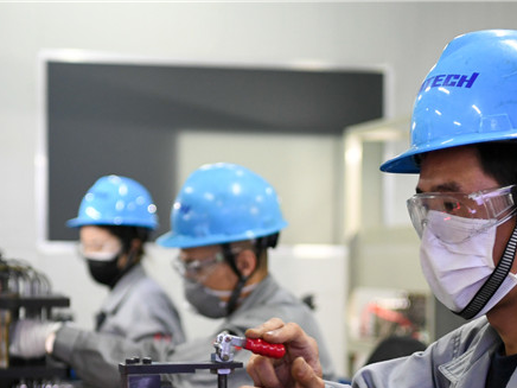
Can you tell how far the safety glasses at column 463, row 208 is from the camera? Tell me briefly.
Close to 1.94 metres.
